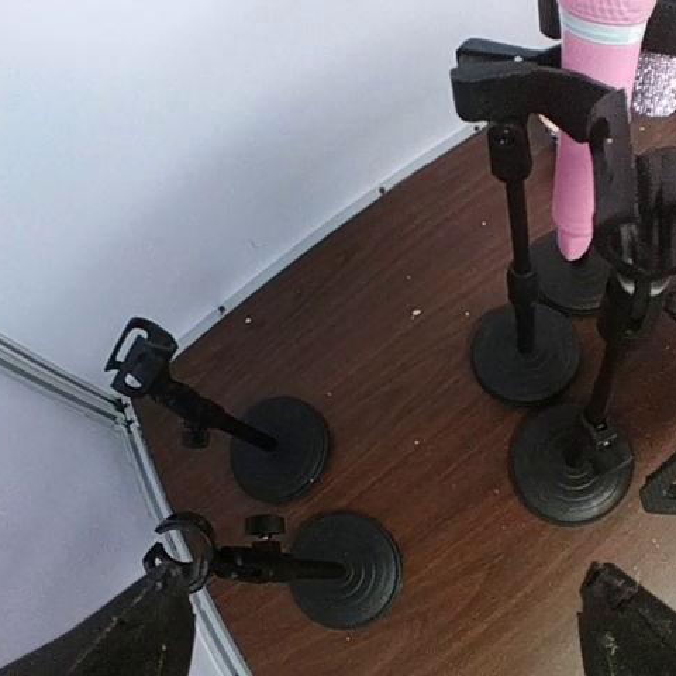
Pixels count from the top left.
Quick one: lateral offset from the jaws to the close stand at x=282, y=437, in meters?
Approximately 0.106 meters to the left.

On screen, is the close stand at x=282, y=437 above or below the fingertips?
The close stand at x=282, y=437 appears above the fingertips in the photo.

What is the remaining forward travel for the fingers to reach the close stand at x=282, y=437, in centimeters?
It's 33.0 centimeters.

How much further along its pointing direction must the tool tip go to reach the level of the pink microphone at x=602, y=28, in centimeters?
About 11.1 centimeters along the axis.

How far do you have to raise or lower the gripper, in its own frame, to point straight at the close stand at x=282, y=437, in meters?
The TCP, moving up or down in the tool frame to center on the close stand at x=282, y=437, needs to go 0.186 meters down.

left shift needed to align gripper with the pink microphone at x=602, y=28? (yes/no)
no

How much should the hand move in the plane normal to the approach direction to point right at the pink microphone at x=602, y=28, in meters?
It's 0.080 meters to the right and 0.140 meters up.

